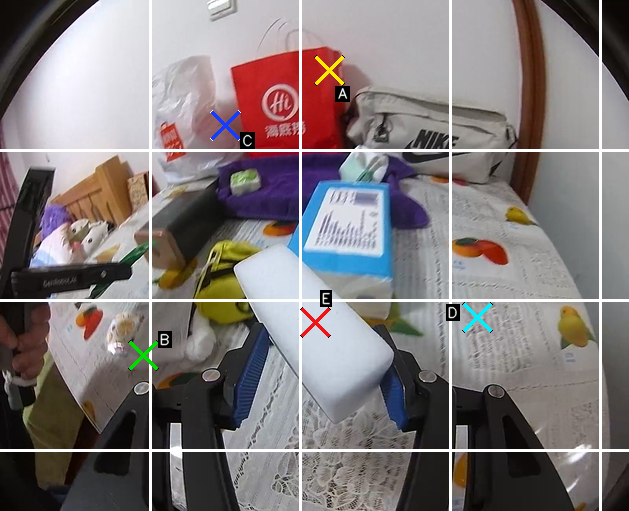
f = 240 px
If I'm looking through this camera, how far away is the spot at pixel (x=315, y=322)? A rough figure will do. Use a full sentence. The scene depth at the spot at pixel (x=315, y=322) is 95 millimeters.
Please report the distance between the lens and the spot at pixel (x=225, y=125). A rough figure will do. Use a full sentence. The estimated depth of the spot at pixel (x=225, y=125) from the camera is 491 millimeters.
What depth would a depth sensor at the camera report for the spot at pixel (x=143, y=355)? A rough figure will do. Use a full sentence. Measured from the camera, the spot at pixel (x=143, y=355) is 190 millimeters away.
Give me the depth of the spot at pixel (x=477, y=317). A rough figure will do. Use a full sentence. The picture puts the spot at pixel (x=477, y=317) at a depth of 190 millimeters.
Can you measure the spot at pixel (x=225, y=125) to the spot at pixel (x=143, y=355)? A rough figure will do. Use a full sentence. The distance of the spot at pixel (x=225, y=125) from the spot at pixel (x=143, y=355) is about 536 millimeters.
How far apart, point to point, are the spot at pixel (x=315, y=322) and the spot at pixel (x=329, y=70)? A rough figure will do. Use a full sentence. The segment joining the spot at pixel (x=315, y=322) and the spot at pixel (x=329, y=70) has a length of 497 millimeters.
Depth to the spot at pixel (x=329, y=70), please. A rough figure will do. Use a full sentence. The spot at pixel (x=329, y=70) has a depth from the camera of 365 millimeters.
